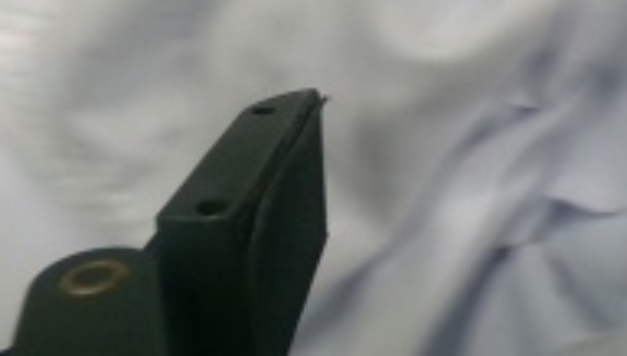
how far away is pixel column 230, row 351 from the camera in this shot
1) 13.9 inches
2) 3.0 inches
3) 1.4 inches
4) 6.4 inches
2)
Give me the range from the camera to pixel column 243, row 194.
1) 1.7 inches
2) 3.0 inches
2)
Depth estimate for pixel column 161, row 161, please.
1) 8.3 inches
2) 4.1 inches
1)
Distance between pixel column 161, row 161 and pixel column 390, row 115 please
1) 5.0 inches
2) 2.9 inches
2)
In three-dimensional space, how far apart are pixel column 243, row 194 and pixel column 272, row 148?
0.4 inches
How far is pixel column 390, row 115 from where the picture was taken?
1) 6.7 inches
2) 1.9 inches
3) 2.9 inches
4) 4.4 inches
1)
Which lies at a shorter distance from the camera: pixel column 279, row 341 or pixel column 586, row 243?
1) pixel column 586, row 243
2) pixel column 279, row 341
2)
